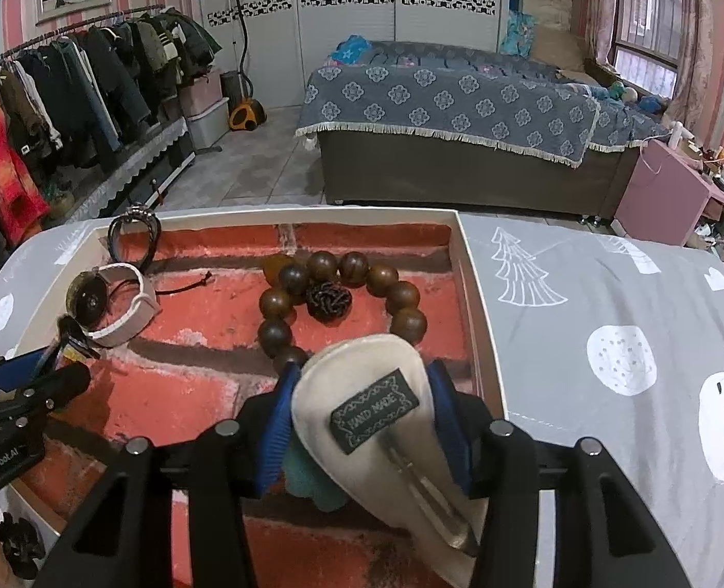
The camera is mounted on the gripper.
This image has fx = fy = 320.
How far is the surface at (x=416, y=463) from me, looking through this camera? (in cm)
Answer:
9.9
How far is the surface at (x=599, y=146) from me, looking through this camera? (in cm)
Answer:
107.8
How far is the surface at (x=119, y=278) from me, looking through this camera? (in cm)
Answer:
19.5
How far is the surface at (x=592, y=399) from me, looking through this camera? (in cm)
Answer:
14.1
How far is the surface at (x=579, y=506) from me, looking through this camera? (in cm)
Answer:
4.5
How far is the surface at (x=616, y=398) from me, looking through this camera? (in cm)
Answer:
13.7
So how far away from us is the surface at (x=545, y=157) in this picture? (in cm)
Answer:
118.0
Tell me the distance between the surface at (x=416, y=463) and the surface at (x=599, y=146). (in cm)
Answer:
166.8
